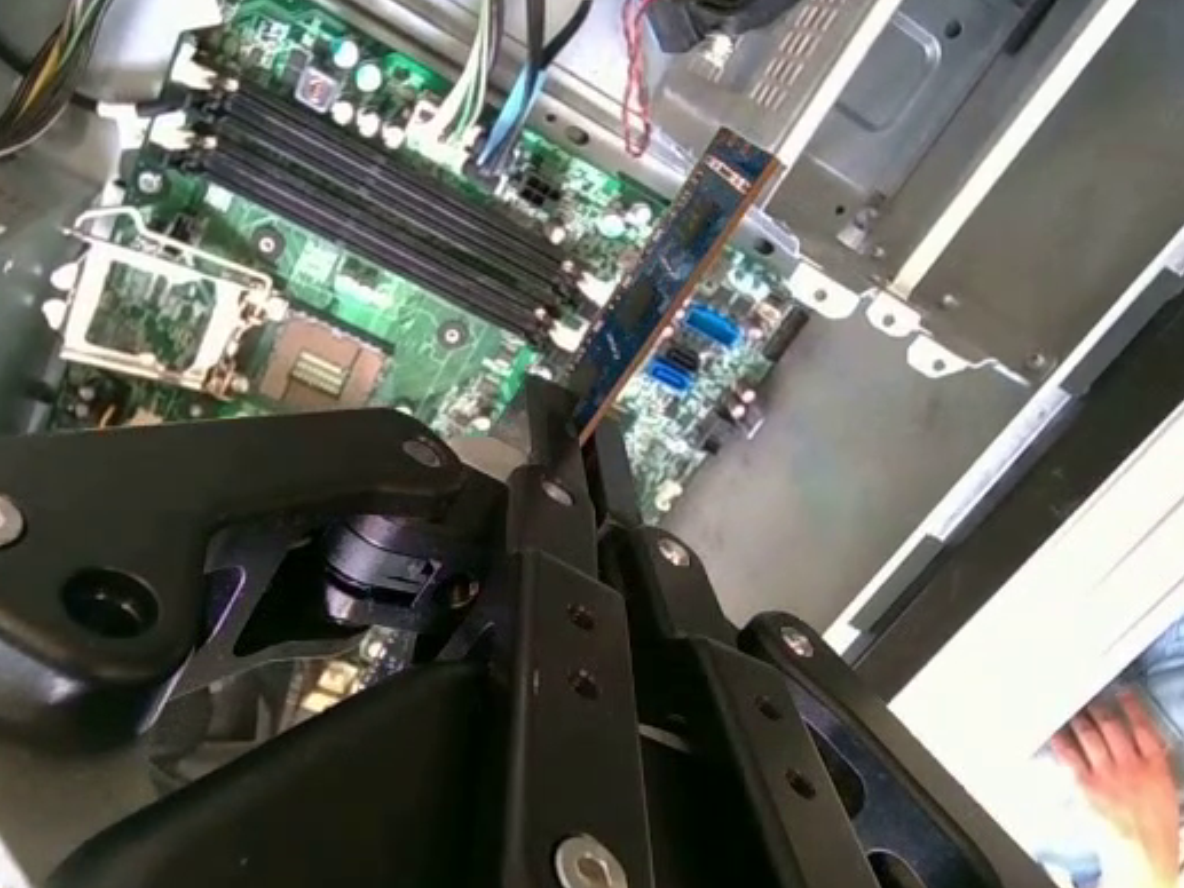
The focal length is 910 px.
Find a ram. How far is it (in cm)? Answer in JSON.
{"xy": [676, 271], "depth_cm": 14.1}
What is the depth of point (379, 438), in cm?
11.1
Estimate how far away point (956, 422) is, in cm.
26.4
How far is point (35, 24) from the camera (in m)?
0.30
